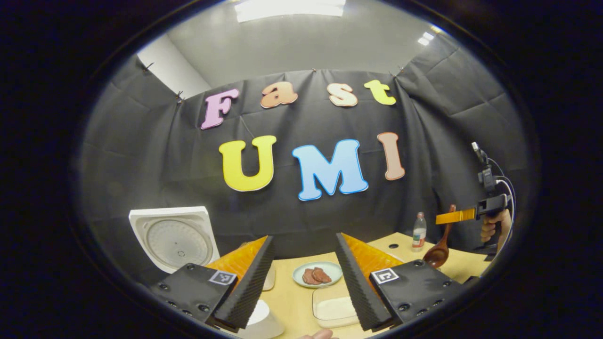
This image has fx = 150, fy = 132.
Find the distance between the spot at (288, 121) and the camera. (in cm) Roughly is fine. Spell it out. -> Eighty-four centimetres.
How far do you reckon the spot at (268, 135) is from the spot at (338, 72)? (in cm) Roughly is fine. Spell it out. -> Eighty centimetres.
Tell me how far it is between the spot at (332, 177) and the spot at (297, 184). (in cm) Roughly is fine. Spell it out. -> Nineteen centimetres.
